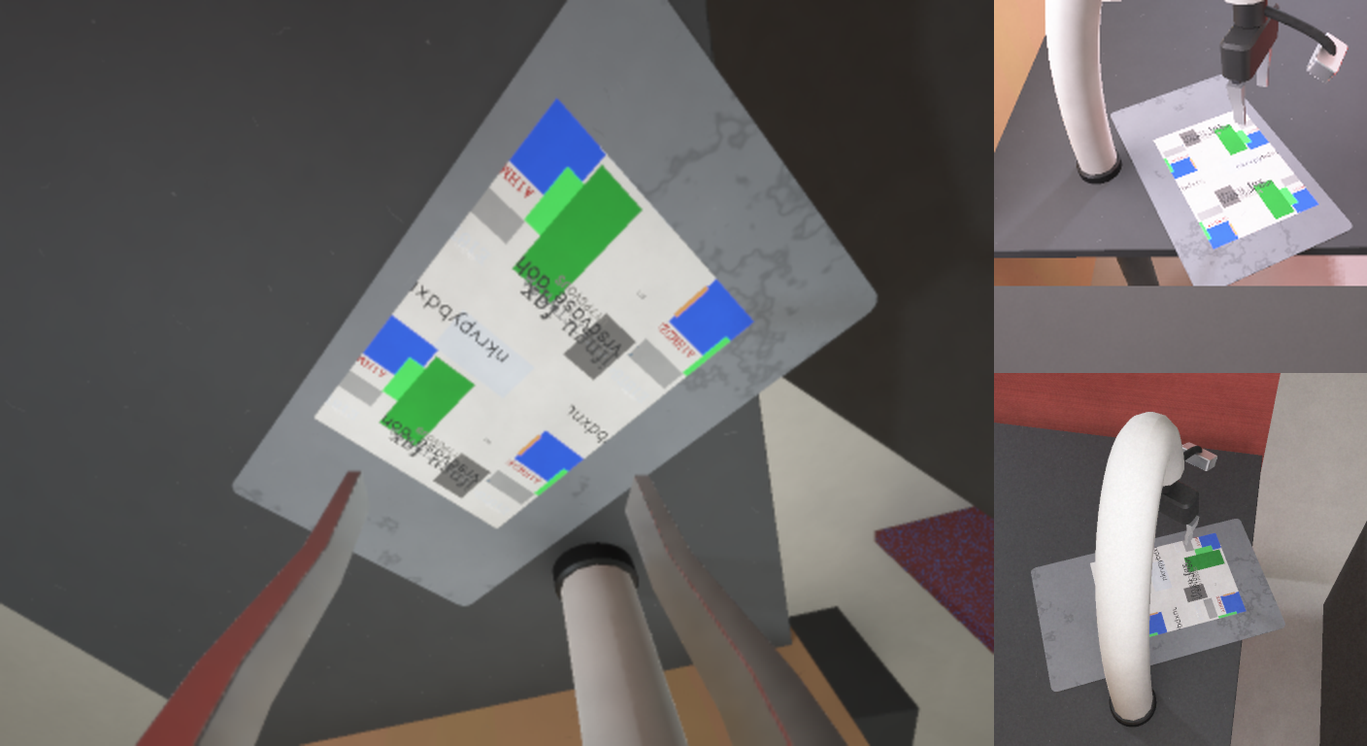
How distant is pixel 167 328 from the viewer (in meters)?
0.283

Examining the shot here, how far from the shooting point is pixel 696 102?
215 millimetres

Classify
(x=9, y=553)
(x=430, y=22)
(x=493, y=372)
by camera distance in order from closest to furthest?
1. (x=430, y=22)
2. (x=493, y=372)
3. (x=9, y=553)

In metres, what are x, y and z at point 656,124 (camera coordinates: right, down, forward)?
(0.096, -0.150, 0.220)

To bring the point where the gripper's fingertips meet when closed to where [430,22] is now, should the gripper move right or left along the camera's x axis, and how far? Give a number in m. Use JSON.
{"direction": "left", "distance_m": 0.037}

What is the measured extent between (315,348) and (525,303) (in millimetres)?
169

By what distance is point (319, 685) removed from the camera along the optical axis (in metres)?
0.530

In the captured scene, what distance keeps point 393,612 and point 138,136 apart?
503mm

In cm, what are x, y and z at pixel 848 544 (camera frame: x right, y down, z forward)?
(146.5, 71.8, 152.5)

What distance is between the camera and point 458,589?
16.73 inches

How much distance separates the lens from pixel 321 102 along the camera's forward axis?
0.217 metres

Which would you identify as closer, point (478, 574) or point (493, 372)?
point (493, 372)

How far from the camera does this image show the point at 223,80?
213 millimetres

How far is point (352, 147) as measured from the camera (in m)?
0.227

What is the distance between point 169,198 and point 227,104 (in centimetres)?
7.6

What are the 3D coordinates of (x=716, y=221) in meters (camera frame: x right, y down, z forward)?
(0.146, -0.101, 0.244)

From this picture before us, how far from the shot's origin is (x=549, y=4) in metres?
0.197

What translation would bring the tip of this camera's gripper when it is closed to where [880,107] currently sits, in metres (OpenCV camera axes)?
(0.478, -0.374, 0.321)

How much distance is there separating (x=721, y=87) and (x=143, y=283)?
1.324 ft

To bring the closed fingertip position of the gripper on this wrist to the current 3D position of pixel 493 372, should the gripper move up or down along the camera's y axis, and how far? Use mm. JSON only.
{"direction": "up", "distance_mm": 44}

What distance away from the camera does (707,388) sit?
0.989ft

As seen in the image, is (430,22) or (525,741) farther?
(525,741)

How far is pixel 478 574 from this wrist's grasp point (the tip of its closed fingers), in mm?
334

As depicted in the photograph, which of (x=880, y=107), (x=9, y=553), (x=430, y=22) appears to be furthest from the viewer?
(x=880, y=107)

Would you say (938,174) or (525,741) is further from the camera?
(525,741)

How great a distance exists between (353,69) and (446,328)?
16.3 centimetres

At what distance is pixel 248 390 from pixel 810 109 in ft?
2.724
